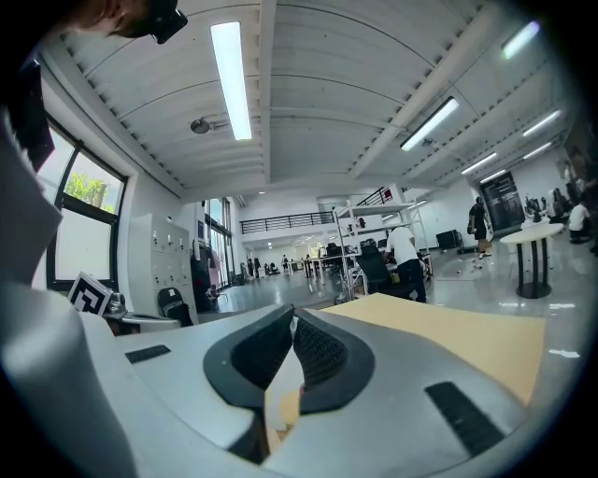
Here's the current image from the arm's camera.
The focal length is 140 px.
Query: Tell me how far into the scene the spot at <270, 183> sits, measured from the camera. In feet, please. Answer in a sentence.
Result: It's 8.5 ft away.
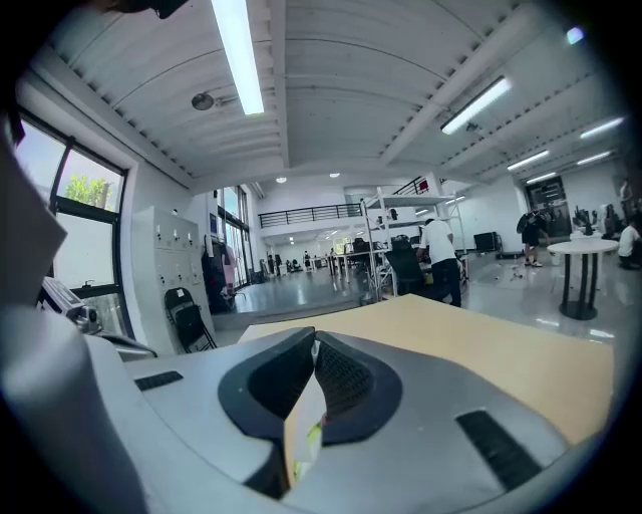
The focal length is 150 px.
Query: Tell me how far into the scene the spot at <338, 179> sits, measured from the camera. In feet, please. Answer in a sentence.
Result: It's 13.9 ft away.
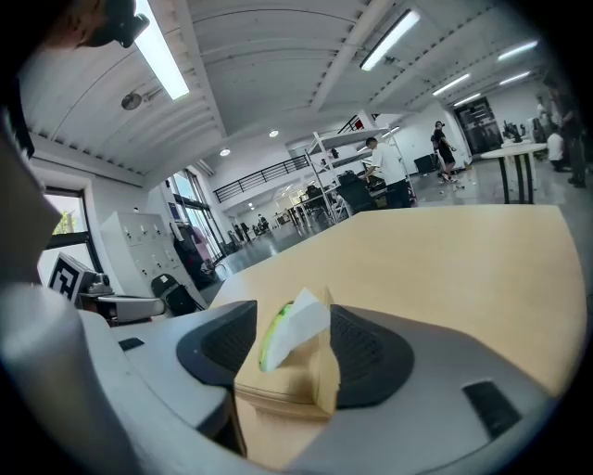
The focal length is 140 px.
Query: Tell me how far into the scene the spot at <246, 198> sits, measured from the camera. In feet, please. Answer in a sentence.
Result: It's 13.5 ft away.
